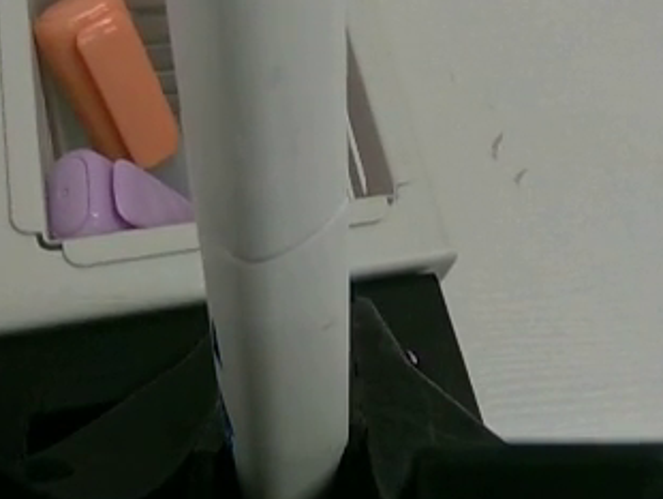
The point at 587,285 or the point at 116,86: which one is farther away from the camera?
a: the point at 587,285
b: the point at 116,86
a
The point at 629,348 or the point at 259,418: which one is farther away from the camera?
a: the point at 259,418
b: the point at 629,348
b
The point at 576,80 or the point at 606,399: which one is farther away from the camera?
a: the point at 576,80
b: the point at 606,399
a
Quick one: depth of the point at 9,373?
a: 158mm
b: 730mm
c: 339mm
a
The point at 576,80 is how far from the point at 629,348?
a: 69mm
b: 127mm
b
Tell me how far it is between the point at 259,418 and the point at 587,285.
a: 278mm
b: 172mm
a
